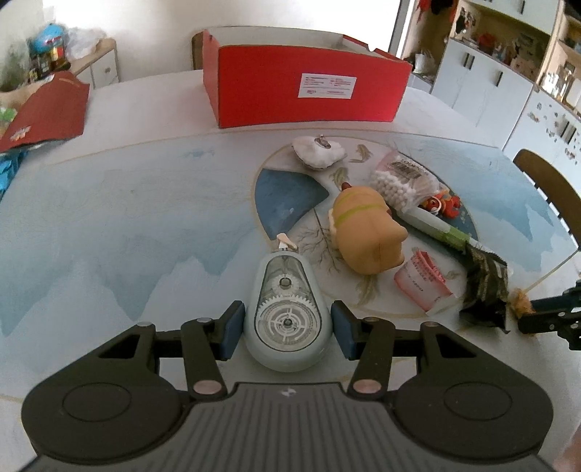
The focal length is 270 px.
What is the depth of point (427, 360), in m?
0.068
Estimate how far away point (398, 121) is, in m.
0.401
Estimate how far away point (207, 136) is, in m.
0.300
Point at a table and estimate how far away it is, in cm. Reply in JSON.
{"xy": [127, 218], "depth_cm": 20.8}
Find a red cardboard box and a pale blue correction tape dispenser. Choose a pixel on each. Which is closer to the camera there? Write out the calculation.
Red cardboard box: at (305, 91), depth ≈ 30.5 cm
Pale blue correction tape dispenser: at (287, 309), depth ≈ 13.6 cm
Compare the depths: 13.6 < 30.5
Answer: pale blue correction tape dispenser
